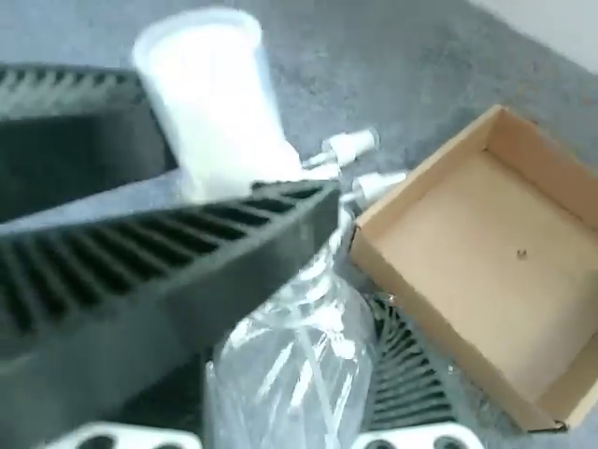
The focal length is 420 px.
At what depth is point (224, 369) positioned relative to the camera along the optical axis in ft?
0.337

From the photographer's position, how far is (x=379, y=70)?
38.3cm

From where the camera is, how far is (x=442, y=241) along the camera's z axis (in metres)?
0.296

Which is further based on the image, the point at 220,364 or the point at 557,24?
the point at 557,24

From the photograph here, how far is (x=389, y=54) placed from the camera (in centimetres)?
39.3

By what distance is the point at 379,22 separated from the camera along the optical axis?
1.363 feet

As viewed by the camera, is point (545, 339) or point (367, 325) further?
point (545, 339)

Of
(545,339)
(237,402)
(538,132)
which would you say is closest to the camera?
(237,402)

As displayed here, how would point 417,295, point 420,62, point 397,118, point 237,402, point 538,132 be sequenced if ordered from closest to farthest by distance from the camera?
1. point 237,402
2. point 417,295
3. point 538,132
4. point 397,118
5. point 420,62

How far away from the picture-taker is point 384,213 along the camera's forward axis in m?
0.270

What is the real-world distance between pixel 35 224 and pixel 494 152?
344 millimetres

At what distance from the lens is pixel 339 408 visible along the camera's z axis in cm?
10.6

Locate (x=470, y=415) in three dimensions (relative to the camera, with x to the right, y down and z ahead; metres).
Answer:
(0.030, 0.036, 0.080)

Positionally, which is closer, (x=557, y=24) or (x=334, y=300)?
(x=334, y=300)

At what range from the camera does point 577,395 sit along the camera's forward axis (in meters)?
0.217

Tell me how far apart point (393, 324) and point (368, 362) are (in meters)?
0.012

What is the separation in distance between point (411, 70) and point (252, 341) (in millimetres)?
342

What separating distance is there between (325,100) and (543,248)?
205 millimetres

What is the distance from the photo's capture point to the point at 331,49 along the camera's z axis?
0.395 m

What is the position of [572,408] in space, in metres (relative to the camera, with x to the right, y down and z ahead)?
(0.131, 0.091, 0.209)

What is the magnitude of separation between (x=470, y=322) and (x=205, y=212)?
0.228 meters

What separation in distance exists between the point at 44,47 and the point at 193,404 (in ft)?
1.399

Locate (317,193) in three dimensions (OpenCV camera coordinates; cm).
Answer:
(0.2, -0.7, 9.3)
